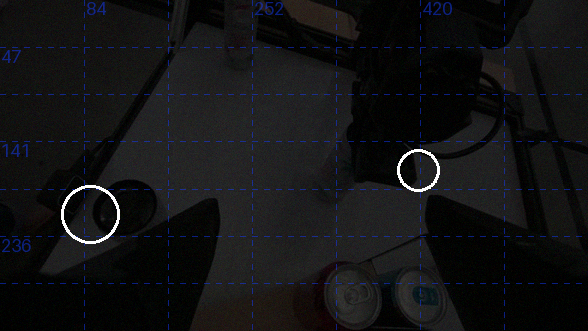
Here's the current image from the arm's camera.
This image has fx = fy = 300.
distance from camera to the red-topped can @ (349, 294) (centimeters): 26.8
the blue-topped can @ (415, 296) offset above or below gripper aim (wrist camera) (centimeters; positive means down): 14.9
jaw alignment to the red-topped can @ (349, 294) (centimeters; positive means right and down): (4.0, 14.7)
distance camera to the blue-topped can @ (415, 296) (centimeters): 26.7
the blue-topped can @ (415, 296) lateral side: right
